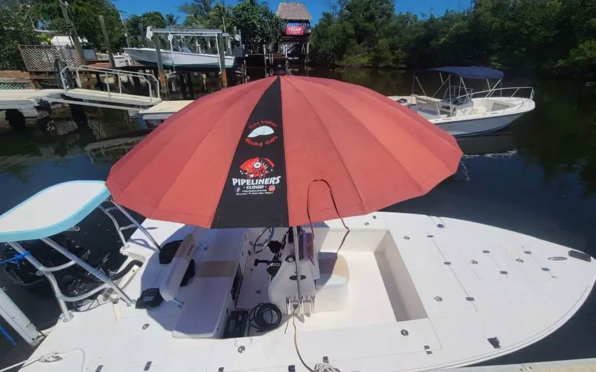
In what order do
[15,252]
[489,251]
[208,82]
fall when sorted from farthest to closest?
[208,82], [15,252], [489,251]

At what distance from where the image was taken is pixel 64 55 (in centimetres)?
1850

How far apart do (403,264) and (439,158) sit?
157 centimetres

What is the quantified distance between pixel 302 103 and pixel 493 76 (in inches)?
471

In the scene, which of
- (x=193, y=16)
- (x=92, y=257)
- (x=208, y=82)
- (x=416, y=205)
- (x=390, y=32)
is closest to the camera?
(x=92, y=257)

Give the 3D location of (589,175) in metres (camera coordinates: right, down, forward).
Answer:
(8.71, -0.31, 8.42)

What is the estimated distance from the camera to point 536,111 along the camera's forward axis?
1499 cm

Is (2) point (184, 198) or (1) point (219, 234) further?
(1) point (219, 234)

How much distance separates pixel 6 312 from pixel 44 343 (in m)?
0.52

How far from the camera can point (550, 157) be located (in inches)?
380

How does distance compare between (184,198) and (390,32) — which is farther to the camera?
(390,32)

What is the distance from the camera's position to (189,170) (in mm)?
1498

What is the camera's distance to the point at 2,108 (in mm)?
12281

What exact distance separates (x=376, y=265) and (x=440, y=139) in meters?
1.98

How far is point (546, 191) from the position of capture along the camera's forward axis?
7.59 meters

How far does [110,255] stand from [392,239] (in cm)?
467

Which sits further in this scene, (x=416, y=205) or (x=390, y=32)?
(x=390, y=32)

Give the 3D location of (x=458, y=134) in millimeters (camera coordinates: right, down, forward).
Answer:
(6278, -2010, 11039)

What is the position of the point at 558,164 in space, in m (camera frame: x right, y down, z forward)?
(8.49, -0.70, 9.20)

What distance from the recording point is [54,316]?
12.4 feet

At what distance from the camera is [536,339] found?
7.11 feet

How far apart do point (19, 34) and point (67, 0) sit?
6.04 meters

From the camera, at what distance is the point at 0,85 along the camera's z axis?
15875 millimetres
